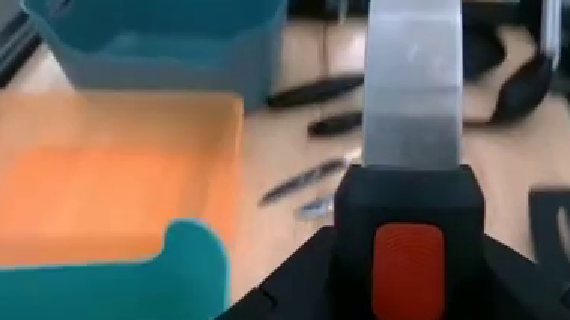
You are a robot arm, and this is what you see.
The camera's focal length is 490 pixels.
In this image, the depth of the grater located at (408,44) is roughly 8.8 cm.
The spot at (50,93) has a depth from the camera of 52.7 cm.
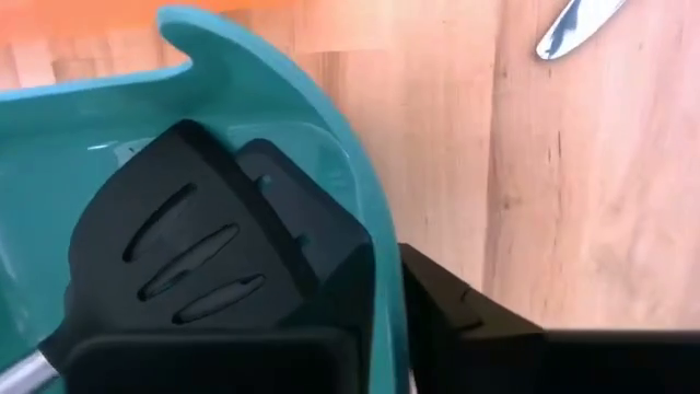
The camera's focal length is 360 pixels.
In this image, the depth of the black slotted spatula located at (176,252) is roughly 15.0 cm.
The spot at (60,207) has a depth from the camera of 18.7 cm.
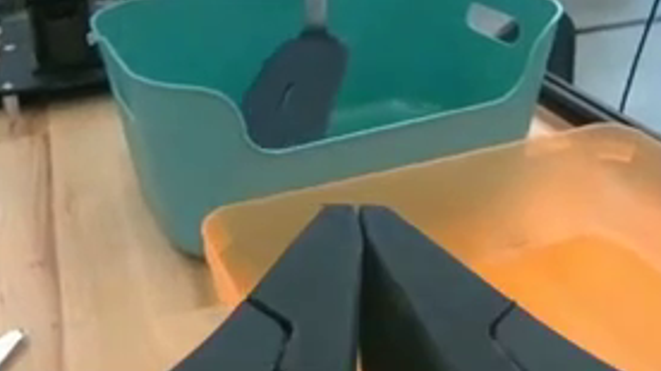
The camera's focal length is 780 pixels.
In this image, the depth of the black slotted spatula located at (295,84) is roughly 49.8 cm.
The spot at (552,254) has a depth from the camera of 45.4 cm.
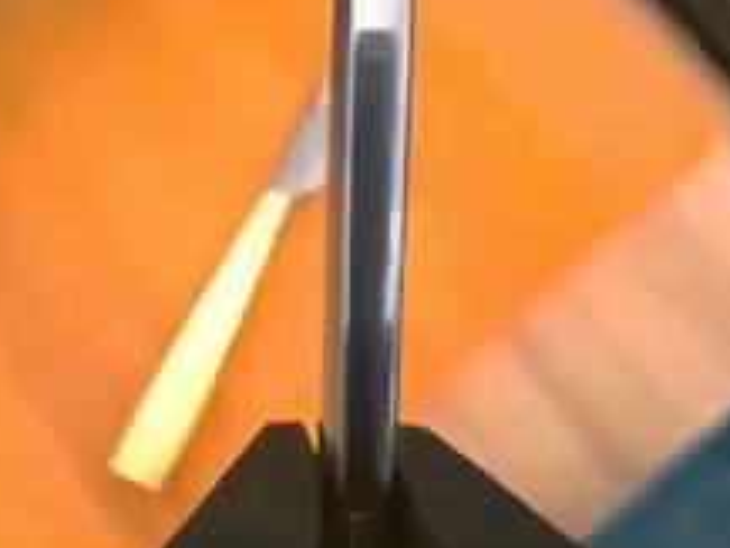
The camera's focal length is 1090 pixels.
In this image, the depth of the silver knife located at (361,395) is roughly 9.1 cm.
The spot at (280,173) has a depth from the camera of 39.0 cm.
